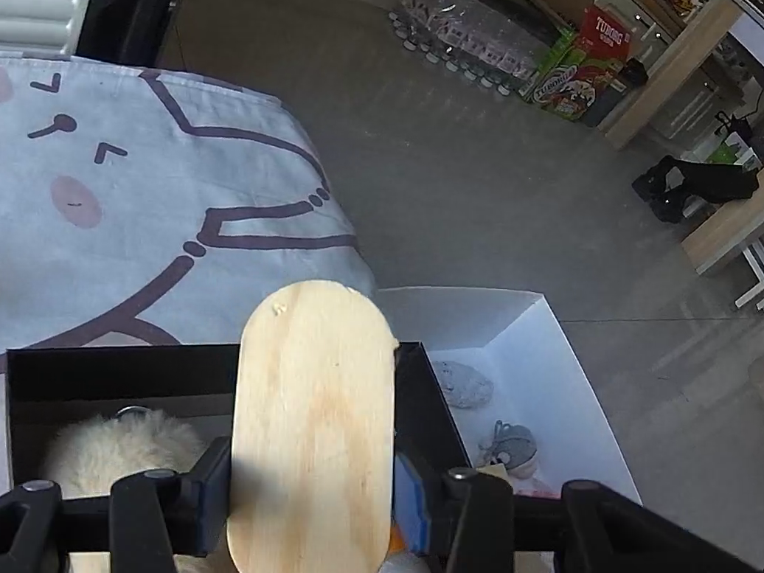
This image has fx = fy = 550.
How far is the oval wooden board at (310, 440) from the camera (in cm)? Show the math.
Real size ≈ 4.2 cm
Edges: (231, 438), (392, 444)
Size in pixels = √((392 - 231)² + (444 - 438)²) = 161 px
Distance = focal length × real size / size in pixels = 550 × 4.2 / 161 = 14.3 cm
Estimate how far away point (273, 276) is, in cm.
35.9
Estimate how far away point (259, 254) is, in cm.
36.5
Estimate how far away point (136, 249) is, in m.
0.32
